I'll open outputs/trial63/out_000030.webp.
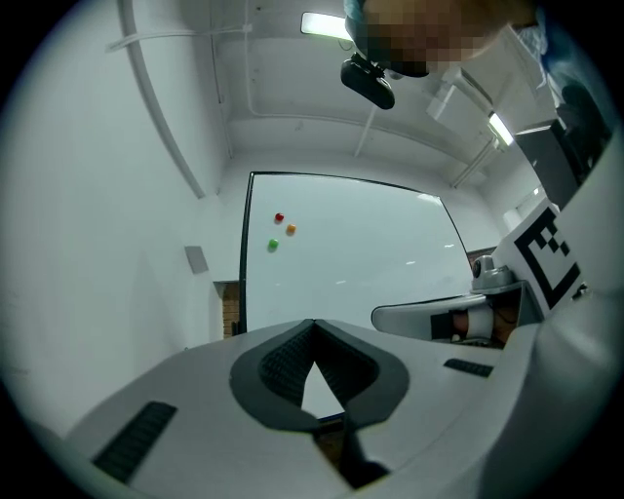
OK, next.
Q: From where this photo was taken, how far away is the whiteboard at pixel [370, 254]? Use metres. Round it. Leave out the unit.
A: 0.49
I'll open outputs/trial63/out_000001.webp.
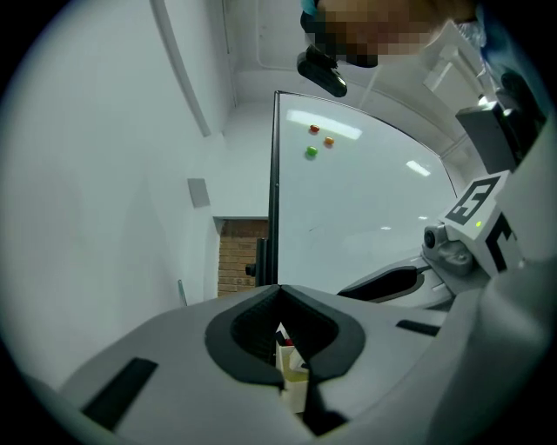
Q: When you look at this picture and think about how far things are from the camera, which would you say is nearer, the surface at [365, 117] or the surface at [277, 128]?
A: surface at [277, 128]
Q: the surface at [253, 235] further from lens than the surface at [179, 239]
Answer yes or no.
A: yes
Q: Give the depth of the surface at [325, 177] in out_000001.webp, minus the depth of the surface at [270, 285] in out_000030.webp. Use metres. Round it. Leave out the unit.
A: -0.11
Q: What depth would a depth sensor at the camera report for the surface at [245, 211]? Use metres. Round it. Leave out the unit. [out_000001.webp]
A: 0.99
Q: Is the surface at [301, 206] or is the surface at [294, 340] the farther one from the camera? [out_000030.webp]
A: surface at [301, 206]
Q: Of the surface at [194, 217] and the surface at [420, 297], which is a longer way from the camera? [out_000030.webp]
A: surface at [194, 217]
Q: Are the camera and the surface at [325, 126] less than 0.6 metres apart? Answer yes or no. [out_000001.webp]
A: yes
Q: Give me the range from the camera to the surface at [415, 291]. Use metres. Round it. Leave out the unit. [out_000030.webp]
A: 0.47
